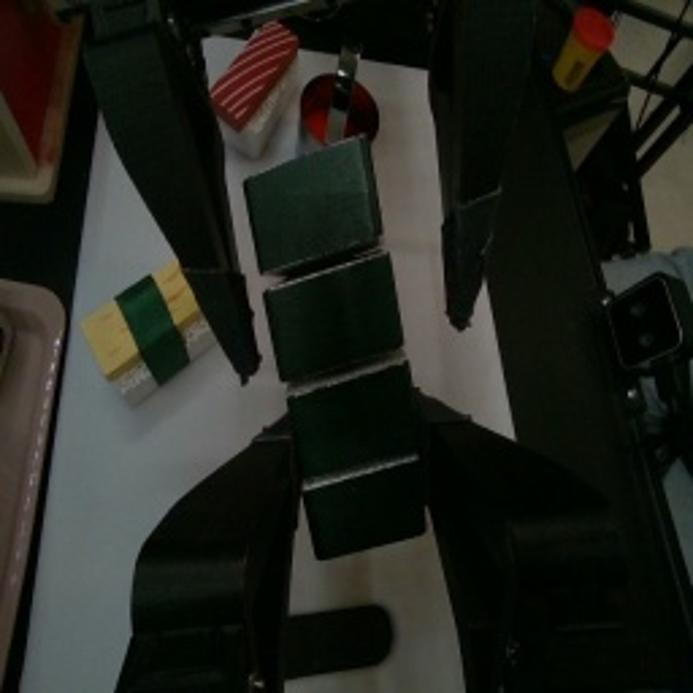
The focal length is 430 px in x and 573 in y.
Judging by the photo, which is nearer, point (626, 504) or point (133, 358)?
point (133, 358)

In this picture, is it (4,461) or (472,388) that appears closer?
(4,461)

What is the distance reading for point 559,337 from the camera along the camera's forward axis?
1.055ft

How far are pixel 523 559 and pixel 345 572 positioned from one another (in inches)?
7.32

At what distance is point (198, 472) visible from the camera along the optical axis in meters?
0.240

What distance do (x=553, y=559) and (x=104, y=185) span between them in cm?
30.4

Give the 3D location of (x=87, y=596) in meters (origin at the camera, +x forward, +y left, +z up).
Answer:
(0.211, 0.131, -0.093)

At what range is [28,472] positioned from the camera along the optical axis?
8.50 inches

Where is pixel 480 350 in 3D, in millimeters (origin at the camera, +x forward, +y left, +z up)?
(304, -95, 0)

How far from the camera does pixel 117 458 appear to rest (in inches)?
9.16

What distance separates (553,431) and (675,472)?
10.4cm

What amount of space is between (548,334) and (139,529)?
0.291 metres

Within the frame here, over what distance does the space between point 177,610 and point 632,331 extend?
1.114 ft

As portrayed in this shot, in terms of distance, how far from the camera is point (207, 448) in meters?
0.245

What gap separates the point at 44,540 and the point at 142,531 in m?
0.046

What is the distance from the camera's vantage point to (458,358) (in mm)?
298

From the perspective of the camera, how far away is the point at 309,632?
0.229 m

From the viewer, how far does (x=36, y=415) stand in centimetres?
22.4

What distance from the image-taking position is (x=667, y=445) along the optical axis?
309 mm

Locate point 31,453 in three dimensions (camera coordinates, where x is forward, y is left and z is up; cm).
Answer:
(21.8, 16.5, -4.0)
